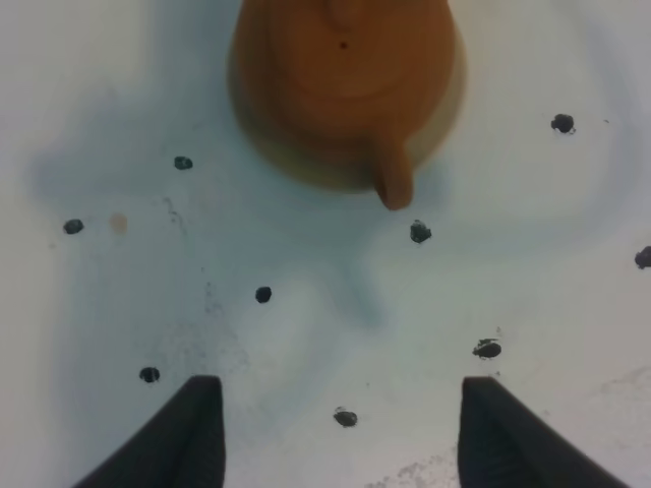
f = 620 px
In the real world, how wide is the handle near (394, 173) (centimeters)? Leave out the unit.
1.5

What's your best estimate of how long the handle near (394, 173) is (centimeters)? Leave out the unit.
3.1

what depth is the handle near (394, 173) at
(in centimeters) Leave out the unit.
23.8

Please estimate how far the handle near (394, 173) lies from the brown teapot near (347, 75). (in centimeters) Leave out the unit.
4.1

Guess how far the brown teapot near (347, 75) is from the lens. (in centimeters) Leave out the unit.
22.4

